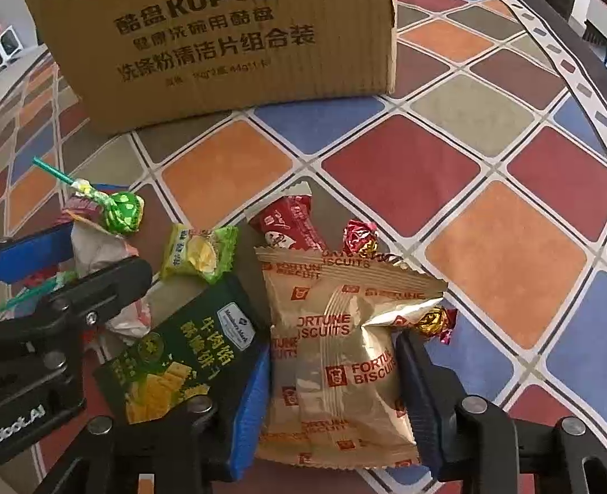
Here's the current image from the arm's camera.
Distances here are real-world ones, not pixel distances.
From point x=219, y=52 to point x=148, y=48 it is 1.9 inches.
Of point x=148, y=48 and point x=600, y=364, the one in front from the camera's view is point x=600, y=364.
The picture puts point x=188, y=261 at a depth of 6.2 inches.
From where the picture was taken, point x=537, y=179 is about 6.3 inches away.
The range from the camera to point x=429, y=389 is 3.1 inches.
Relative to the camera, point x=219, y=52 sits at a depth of 7.2 inches.
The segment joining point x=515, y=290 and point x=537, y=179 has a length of 2.9 inches.
